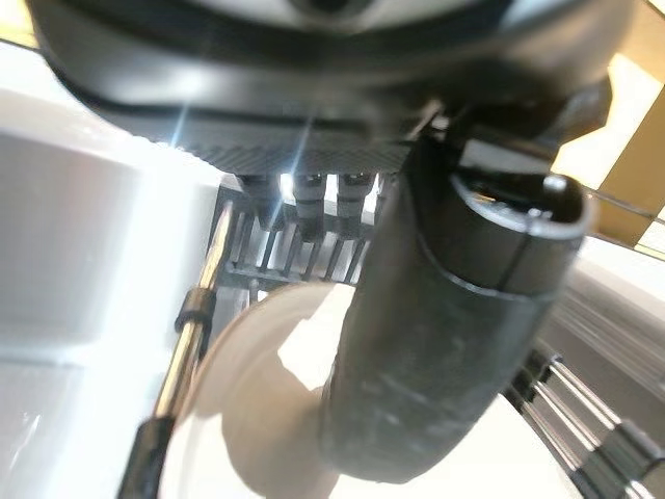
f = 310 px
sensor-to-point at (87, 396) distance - 31.5 cm
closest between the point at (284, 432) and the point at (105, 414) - the point at (284, 432)
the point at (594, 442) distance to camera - 14.4 cm
